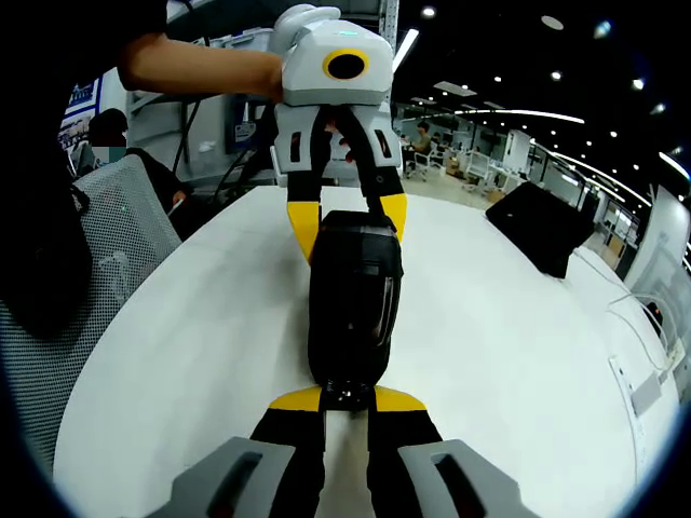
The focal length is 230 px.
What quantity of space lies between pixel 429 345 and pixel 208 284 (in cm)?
20.8

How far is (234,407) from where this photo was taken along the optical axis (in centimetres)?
11.0

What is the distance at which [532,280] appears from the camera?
0.831 ft

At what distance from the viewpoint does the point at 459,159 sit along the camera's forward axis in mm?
4028

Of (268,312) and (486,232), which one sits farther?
(486,232)

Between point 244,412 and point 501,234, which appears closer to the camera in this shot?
point 244,412

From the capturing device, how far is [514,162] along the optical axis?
3768mm

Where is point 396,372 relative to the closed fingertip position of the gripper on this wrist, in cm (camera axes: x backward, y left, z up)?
(-1.7, -2.9, -0.4)

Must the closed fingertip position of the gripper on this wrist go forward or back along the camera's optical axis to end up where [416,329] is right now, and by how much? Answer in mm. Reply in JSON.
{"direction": "forward", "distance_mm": 49}

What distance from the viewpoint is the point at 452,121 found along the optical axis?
13.802ft

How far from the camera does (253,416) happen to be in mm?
108

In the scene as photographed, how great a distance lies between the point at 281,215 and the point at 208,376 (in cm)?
27.2

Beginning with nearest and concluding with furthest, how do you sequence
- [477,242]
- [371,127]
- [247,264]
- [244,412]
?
[244,412], [371,127], [247,264], [477,242]

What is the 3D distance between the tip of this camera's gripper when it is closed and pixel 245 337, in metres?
0.087

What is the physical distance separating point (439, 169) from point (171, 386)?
5.303m

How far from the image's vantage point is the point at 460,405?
121 mm

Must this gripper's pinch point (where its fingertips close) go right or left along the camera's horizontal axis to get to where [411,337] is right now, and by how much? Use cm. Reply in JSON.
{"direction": "right", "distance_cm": 4.5}

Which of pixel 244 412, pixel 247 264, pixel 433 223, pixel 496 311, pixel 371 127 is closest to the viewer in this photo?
pixel 244 412

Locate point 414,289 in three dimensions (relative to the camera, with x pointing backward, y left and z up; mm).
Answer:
(-215, -64, -14)

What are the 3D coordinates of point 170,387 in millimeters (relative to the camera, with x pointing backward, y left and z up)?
(-107, 122, -78)

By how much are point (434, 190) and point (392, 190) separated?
352.6 cm

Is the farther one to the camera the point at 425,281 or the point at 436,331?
the point at 425,281

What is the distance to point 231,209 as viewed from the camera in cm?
35.5

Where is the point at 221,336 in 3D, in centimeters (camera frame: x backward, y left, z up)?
(-15.2, 9.7, -4.7)

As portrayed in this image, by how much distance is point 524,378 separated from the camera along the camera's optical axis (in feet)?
0.435

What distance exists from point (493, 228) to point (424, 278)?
292 millimetres

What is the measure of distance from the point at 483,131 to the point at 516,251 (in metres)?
5.908
